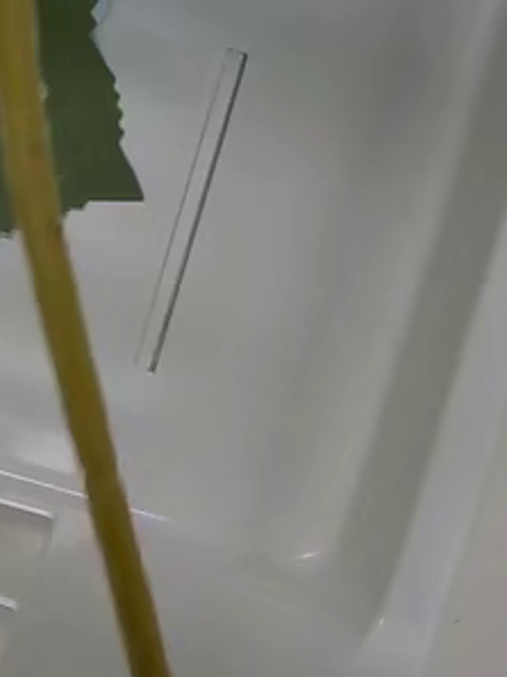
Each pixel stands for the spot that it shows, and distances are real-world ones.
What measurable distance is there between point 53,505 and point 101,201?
0.222ft

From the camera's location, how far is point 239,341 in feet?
0.67

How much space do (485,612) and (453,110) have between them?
0.399 ft

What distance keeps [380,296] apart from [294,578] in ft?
0.22

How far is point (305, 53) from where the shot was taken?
7.79 inches

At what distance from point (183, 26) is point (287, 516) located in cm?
11.4

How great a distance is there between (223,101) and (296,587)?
11.1 cm

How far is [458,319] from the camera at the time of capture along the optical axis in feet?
0.61

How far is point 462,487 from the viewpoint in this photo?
0.18 m

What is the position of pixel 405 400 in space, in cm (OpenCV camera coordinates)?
(3.2, 1.3, 19.8)

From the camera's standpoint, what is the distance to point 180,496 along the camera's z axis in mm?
207

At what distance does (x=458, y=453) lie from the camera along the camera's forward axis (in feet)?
0.60

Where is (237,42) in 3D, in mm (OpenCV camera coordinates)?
(-4, -66, 196)

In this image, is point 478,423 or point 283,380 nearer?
point 478,423

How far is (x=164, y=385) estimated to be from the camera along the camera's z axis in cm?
20.4

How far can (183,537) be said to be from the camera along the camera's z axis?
0.681 ft

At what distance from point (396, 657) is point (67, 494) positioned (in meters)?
0.08

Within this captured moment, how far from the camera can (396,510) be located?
0.619 feet

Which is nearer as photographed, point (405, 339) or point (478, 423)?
point (478, 423)

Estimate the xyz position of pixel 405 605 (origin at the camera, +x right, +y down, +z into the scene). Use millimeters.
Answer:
(30, 52, 182)
